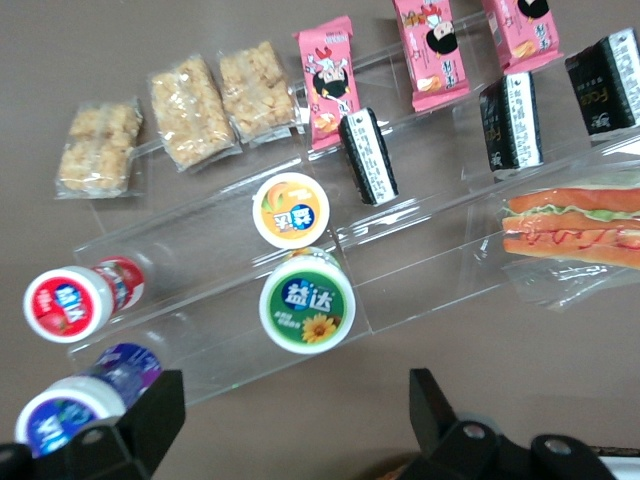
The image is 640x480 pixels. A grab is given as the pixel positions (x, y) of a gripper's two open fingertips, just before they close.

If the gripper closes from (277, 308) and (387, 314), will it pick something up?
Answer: No

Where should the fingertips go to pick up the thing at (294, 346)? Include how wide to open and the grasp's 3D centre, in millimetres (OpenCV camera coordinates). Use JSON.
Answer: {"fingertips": [[248, 291], [367, 300]], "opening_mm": 77, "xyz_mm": [-10, 35, 248]}

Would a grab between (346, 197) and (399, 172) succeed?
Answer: Yes

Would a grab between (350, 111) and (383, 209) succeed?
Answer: Yes

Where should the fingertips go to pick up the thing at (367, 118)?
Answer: [[337, 171], [394, 151]]

